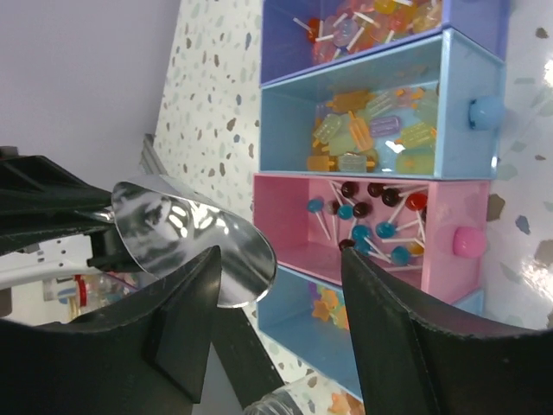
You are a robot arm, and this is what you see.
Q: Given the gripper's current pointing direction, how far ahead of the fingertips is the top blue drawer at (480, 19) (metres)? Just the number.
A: 0.121
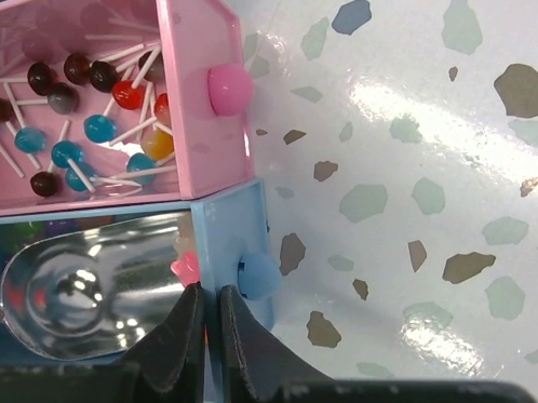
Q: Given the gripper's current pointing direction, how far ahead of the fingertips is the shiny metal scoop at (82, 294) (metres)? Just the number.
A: 0.027
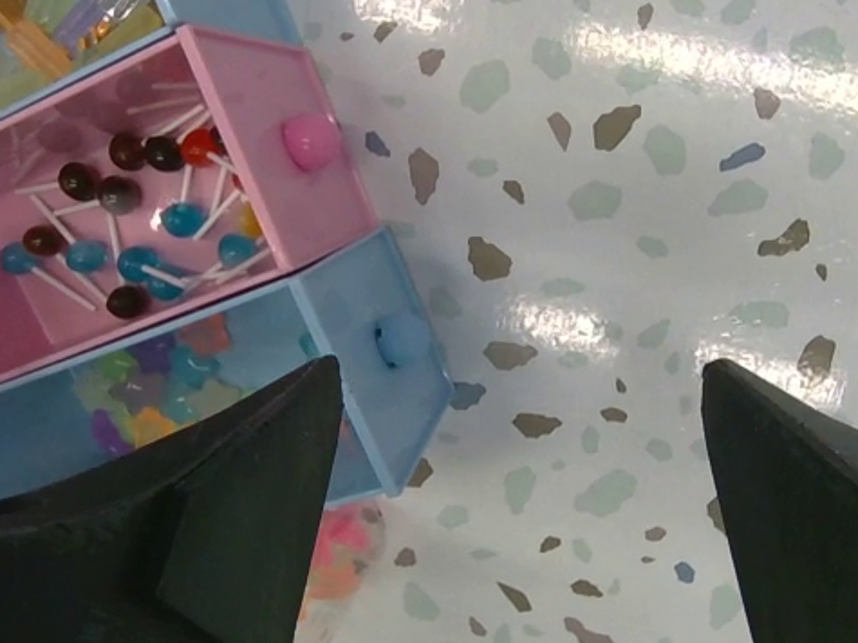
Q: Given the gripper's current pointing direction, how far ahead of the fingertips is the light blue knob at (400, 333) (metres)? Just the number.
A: 0.062
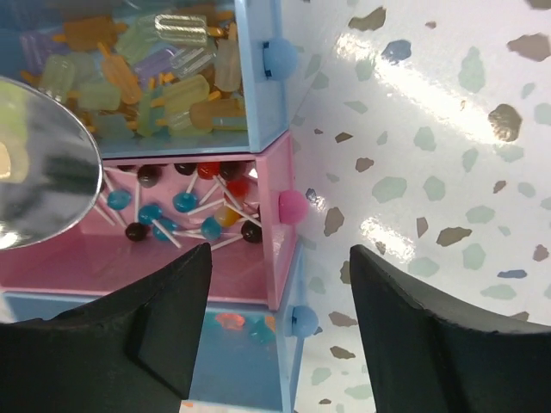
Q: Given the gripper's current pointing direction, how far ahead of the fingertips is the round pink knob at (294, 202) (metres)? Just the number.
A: 0.037
